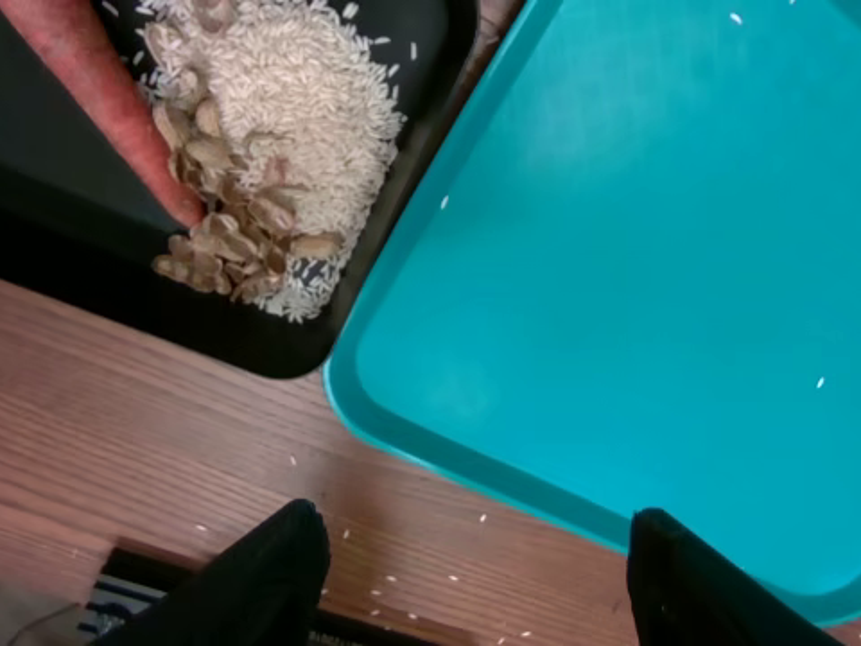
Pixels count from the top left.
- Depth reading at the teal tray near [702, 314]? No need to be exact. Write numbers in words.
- Thirty centimetres
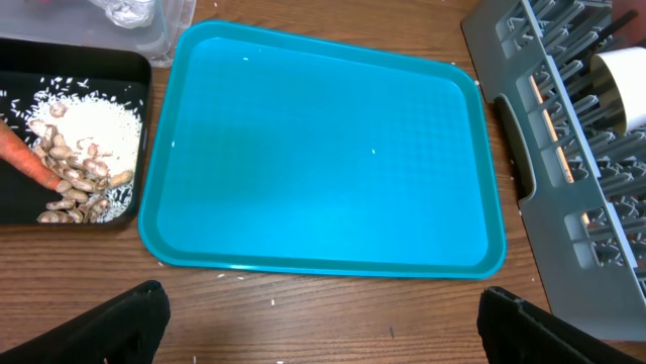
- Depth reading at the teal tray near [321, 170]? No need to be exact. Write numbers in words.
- Thirty-nine centimetres
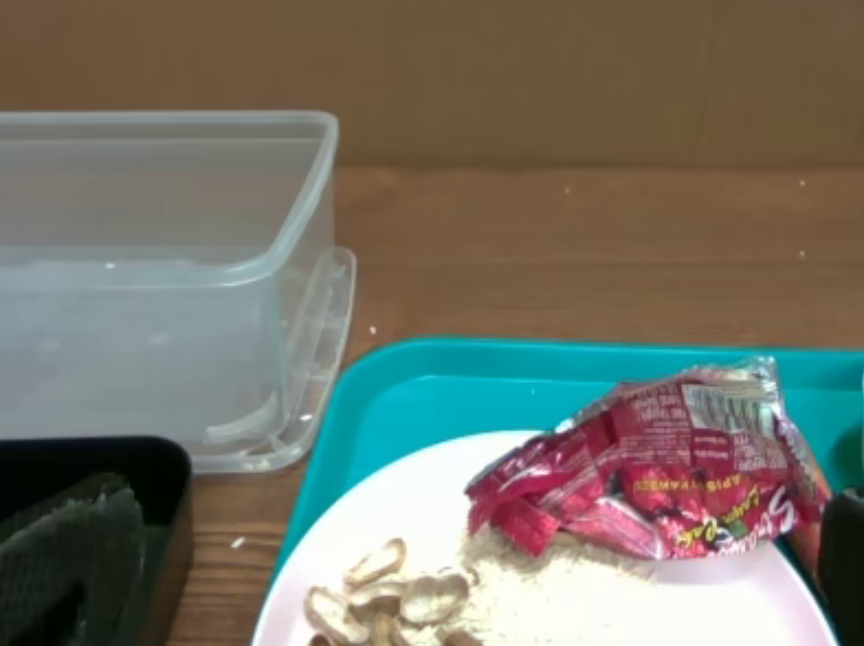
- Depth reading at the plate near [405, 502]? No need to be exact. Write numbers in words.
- Twenty-nine centimetres
